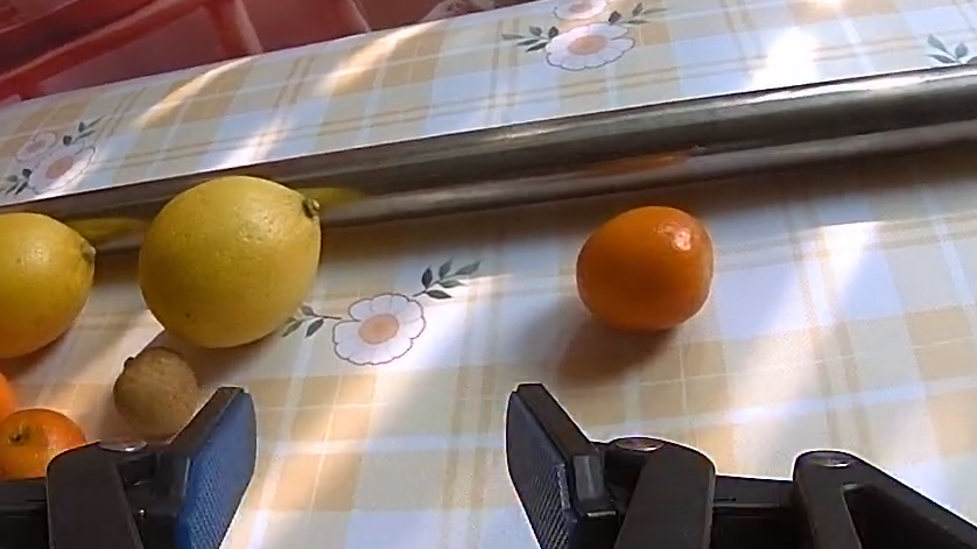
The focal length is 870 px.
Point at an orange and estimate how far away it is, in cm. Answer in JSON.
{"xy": [648, 261], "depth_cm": 23.0}
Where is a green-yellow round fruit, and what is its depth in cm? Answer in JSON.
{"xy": [233, 251], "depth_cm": 26.5}
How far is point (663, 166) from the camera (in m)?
0.273
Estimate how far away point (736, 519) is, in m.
0.084
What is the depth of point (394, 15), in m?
0.807
